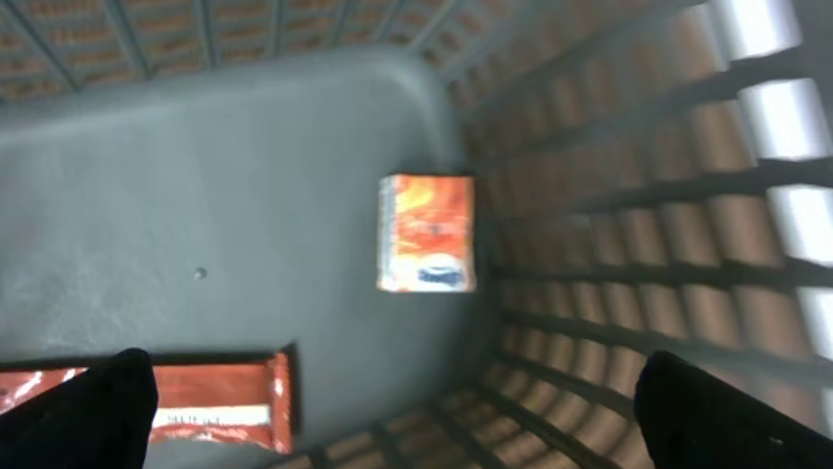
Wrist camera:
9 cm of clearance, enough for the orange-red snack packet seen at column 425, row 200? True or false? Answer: True
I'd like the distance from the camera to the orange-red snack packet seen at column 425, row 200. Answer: 0.310 m from the camera.
